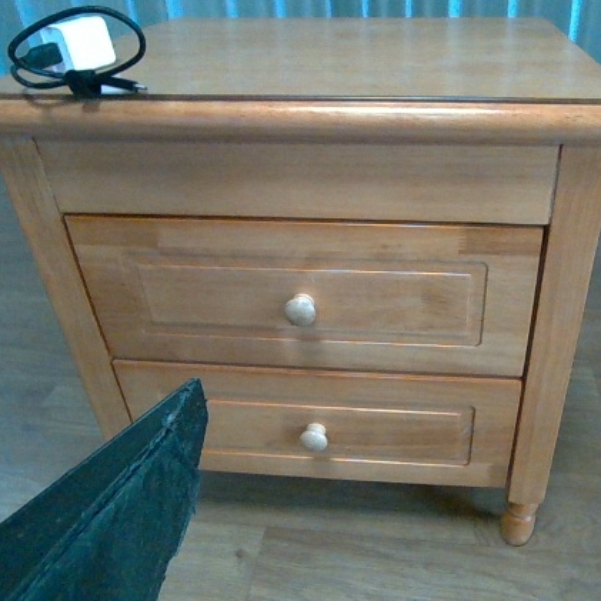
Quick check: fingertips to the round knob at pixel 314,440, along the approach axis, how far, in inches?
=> I'd say 11.6 inches.
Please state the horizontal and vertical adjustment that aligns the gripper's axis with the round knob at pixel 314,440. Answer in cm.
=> The gripper should go 7.2 centimetres left and 33.0 centimetres down.
